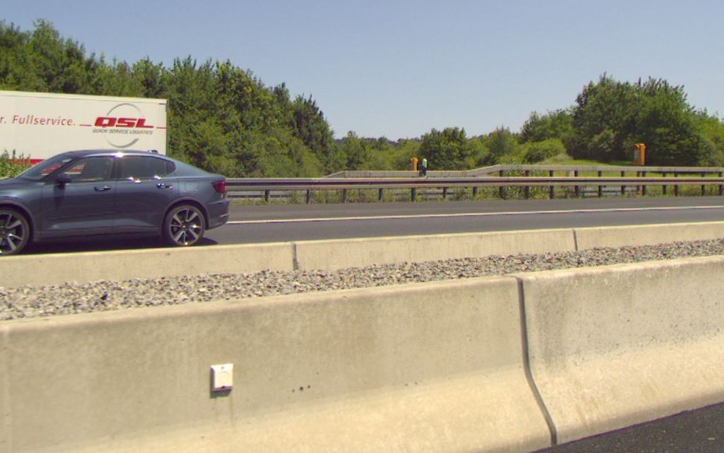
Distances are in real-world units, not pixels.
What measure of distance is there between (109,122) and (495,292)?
24.9 m

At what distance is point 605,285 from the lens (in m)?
4.64

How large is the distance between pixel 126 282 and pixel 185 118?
24269mm

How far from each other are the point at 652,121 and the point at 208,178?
67884 mm

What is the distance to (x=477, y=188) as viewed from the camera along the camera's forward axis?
93.3 ft

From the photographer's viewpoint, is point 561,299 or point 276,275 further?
point 276,275

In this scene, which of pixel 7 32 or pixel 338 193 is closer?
pixel 338 193

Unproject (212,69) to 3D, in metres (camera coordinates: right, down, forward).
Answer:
(-13.48, -13.48, 65.13)

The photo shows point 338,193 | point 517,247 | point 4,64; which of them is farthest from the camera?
point 4,64

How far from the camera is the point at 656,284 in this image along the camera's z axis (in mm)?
4963

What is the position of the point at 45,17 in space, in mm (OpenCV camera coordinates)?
(-24643, -15502, 54703)

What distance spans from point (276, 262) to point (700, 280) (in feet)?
9.99

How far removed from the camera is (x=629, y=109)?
3151 inches

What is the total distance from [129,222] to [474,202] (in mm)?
12793

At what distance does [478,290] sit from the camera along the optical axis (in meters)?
4.07

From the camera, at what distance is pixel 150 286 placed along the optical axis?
4929mm

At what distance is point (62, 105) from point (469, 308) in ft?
80.9

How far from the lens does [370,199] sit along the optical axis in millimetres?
21045

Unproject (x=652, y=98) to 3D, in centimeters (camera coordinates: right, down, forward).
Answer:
(2721, -1183, 7356)

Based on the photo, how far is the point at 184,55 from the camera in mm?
66786

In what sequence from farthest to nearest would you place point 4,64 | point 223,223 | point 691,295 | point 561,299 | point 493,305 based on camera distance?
point 4,64 > point 223,223 > point 691,295 > point 561,299 > point 493,305

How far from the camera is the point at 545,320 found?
14.3ft

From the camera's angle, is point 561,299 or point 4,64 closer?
point 561,299
